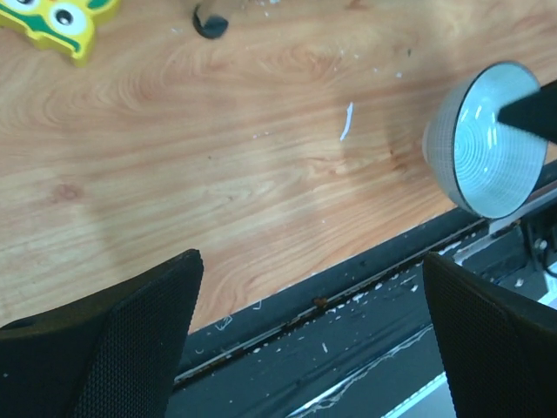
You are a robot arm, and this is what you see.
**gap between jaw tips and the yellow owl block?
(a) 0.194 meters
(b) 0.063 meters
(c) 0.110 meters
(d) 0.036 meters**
a

